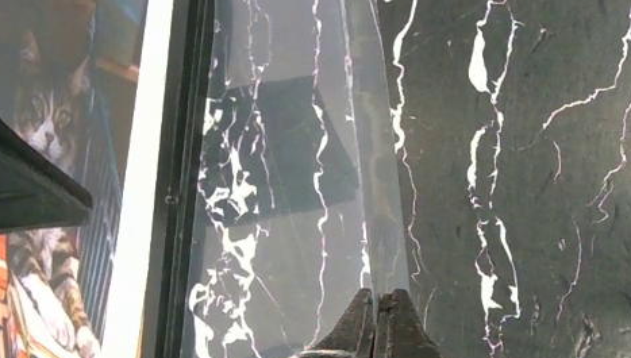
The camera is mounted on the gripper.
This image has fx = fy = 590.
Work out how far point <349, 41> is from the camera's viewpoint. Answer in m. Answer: 0.304
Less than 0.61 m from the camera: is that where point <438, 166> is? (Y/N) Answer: Y
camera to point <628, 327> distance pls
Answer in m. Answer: 0.210
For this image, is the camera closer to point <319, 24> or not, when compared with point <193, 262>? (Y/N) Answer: Y
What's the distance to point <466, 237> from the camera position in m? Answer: 0.258
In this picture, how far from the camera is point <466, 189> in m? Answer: 0.258
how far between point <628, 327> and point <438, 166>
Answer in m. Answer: 0.108
